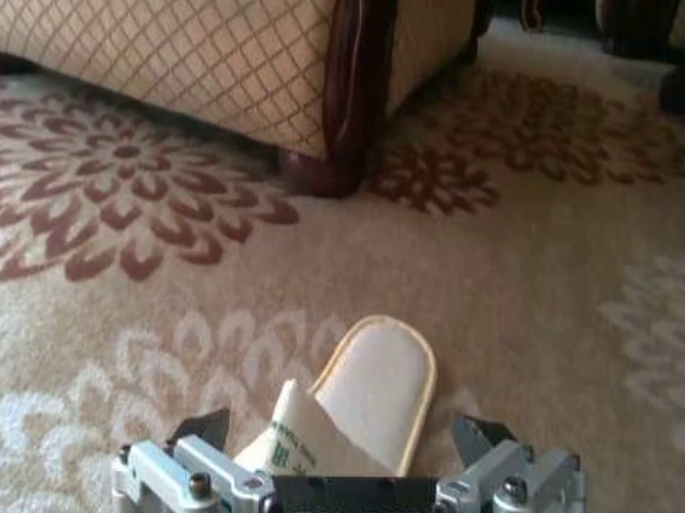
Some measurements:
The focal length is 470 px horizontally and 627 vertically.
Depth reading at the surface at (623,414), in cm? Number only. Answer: 42
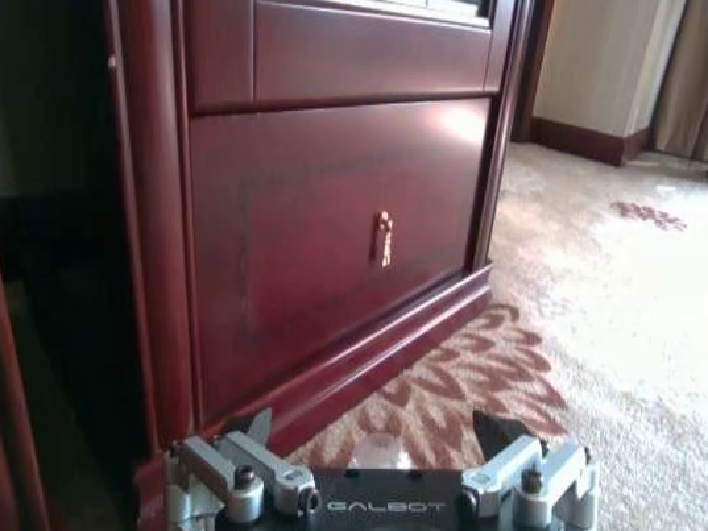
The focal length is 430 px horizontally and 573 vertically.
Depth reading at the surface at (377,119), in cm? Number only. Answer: 47
